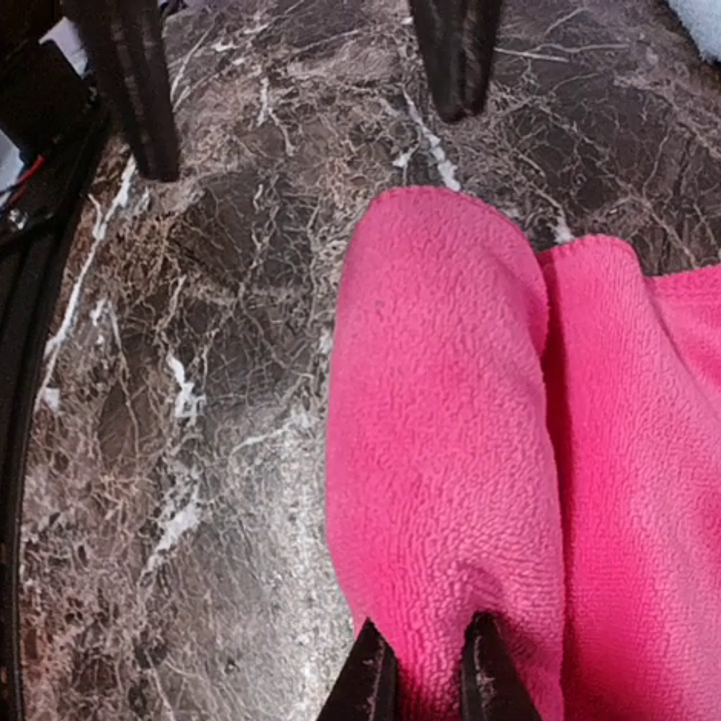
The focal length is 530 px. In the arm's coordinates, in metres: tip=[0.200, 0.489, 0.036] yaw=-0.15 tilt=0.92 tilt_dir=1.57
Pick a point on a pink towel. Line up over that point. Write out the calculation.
Pink towel: pixel (671, 471)
Going straight down, the gripper lands at: (450, 631)
Gap right in the image: about 0.052 m
Gap up in the image: about 0.031 m
Image right, in the arm's axes = (cos(yaw), sin(yaw)) = (cos(-0.15), sin(-0.15)) = (0.989, -0.149)
Image up, in the arm's axes = (-sin(yaw), cos(yaw)) = (0.149, 0.989)
Move = gap right * image right + gap up * image up = 0.052 * (0.989, -0.149) + 0.031 * (0.149, 0.989) = (0.056, 0.023) m
Target = tip + move = (0.200, 0.489) + (0.056, 0.023) = (0.256, 0.512) m
Length of the move = sqrt(0.056^2 + 0.023^2) = 0.061 m
Lined up already (within 0.02 m)? 0.061 >= 0.02, so no
